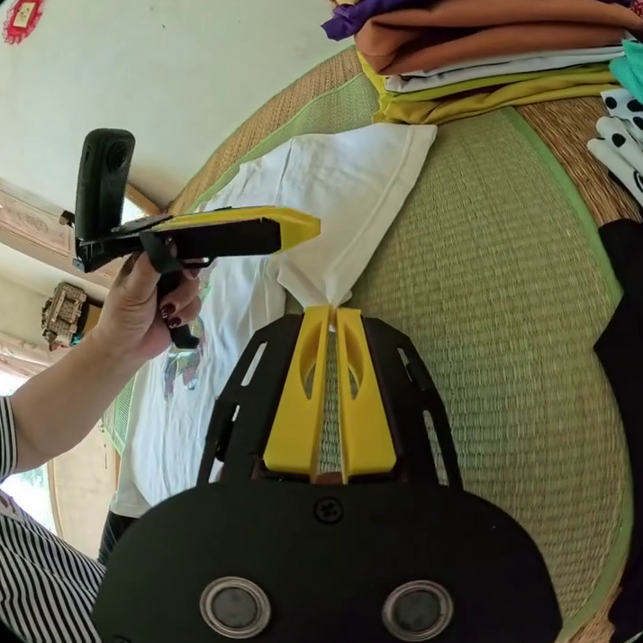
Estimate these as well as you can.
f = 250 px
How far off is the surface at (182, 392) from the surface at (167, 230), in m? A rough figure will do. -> Roughly 0.27 m.
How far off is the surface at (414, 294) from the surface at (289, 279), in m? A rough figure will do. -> Roughly 0.10 m.
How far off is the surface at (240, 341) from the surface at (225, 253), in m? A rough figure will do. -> Roughly 0.13 m.
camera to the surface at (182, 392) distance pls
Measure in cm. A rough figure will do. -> About 32 cm from the camera.
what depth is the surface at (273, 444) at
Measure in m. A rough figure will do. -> Around 0.06 m.
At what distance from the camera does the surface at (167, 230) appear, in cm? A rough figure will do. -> I'd estimate 13 cm.
